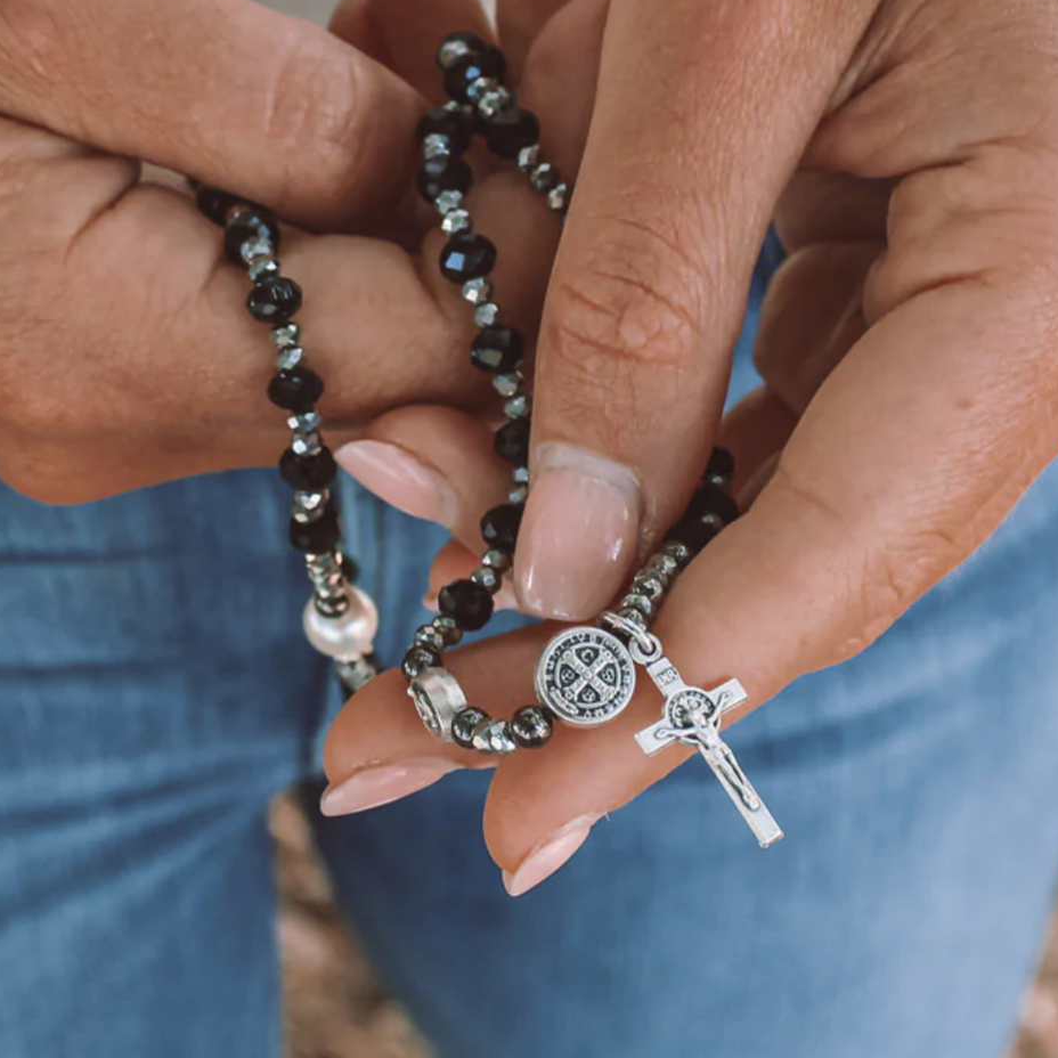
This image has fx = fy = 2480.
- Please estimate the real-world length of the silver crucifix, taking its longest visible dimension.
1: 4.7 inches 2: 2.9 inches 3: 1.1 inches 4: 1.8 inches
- 3: 1.1 inches
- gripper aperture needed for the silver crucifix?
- 0.5 inches
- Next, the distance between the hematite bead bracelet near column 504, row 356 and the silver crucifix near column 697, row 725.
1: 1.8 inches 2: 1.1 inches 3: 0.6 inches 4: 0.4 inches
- 1: 1.8 inches
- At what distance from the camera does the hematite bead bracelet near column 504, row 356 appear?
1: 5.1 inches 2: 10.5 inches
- 2: 10.5 inches
